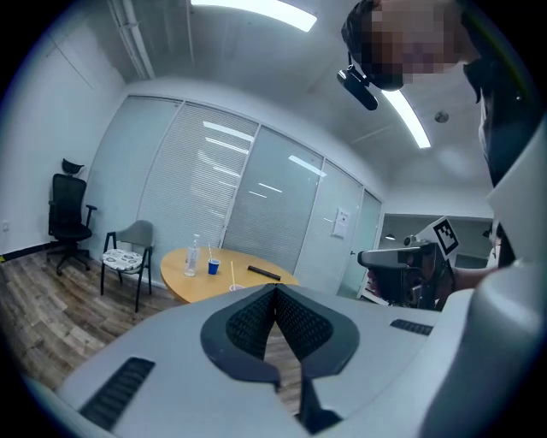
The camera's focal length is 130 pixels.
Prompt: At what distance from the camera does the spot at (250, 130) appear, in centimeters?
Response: 148.3 cm

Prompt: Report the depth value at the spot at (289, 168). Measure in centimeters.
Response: 169.2 cm

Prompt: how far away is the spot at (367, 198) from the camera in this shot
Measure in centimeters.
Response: 234.6 cm

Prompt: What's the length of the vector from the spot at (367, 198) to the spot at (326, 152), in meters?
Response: 1.355 m

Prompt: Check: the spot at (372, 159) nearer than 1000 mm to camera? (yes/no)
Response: No

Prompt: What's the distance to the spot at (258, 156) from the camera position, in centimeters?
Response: 154.2 cm

